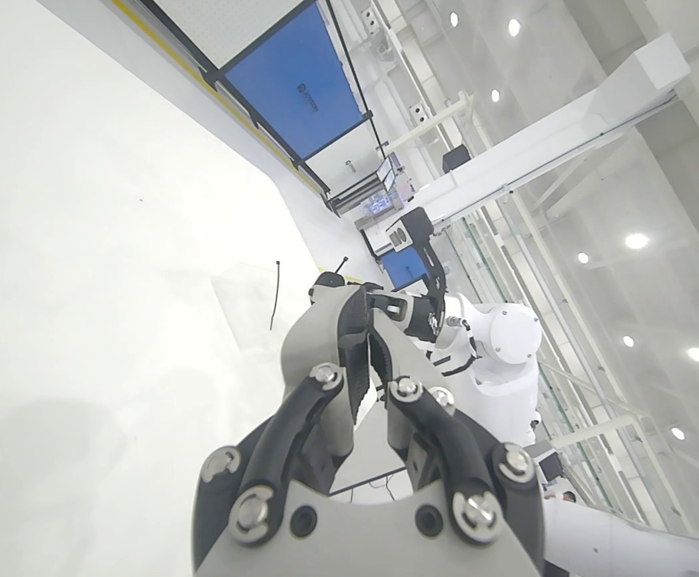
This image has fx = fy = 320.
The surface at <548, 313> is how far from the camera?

It's roughly 453 cm from the lens.

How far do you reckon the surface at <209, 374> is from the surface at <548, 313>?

It comes to 535 cm.

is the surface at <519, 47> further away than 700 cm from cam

no

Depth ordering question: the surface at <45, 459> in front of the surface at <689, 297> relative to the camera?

yes

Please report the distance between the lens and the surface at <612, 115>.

That's 236 cm.

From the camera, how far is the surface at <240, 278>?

The camera is 43 cm from the surface at <240, 278>.

